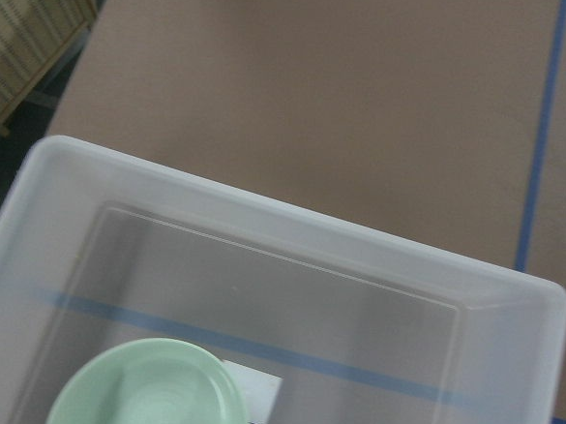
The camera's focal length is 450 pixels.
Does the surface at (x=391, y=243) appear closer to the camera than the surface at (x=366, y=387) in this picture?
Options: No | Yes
Yes
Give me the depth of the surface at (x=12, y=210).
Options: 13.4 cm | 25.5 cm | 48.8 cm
25.5 cm
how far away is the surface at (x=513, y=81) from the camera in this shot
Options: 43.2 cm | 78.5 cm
43.2 cm
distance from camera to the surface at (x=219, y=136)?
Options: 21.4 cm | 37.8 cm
37.8 cm
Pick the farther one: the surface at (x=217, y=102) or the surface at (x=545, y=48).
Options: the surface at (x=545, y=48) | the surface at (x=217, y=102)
the surface at (x=545, y=48)
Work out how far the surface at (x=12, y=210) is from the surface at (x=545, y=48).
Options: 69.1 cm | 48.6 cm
48.6 cm
